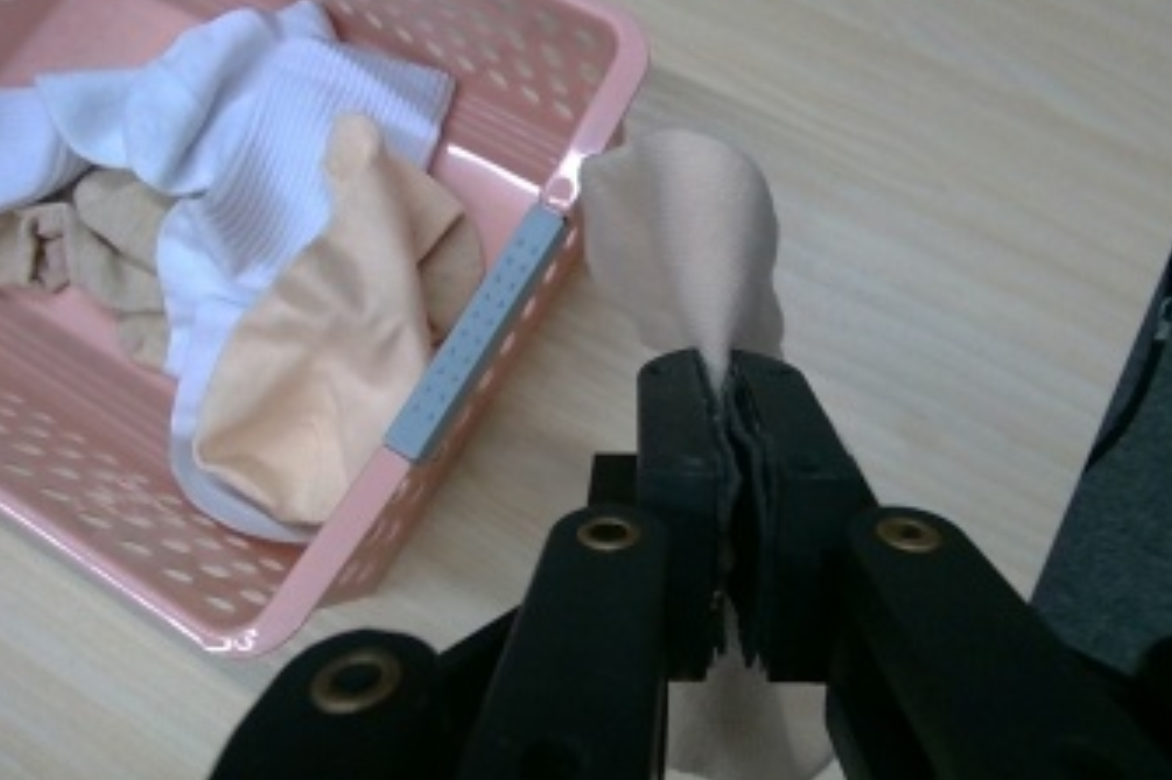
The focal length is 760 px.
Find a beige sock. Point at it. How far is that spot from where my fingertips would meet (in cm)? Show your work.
Where the fingertips would meet: pixel (706, 411), depth ≈ 11.2 cm
Beige sock: pixel (323, 358), depth ≈ 26.1 cm
Ahead = object depth − fingertip depth = 26.1 − 11.2 = 14.9 cm
Right of the fingertips ≈ -11.9 cm
Down from the fingertips ≈ -0.9 cm
Total distance = √(ahead² + right² + down²) = √(14.9² + (-11.9)² + (-0.9)²) = 19.1 cm
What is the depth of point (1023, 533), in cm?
26.7
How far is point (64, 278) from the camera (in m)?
0.30
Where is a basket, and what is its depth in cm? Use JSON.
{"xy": [36, 414], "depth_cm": 27.2}
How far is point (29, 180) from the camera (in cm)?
29.3
